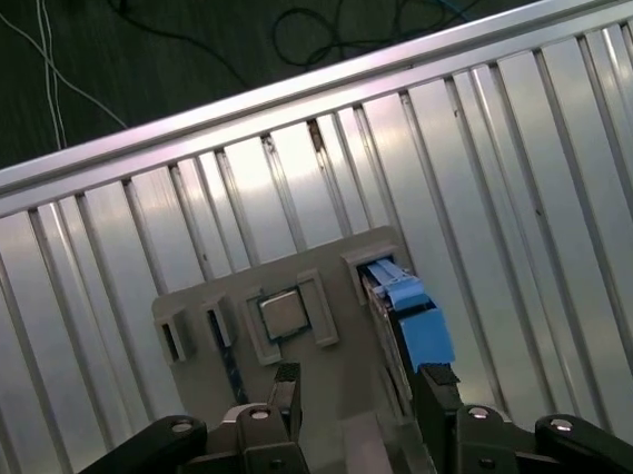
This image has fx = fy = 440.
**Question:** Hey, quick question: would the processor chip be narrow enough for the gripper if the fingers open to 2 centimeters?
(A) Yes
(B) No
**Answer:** B

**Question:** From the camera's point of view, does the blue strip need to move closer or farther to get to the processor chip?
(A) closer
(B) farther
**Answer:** B

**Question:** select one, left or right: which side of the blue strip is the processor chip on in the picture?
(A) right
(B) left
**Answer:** B

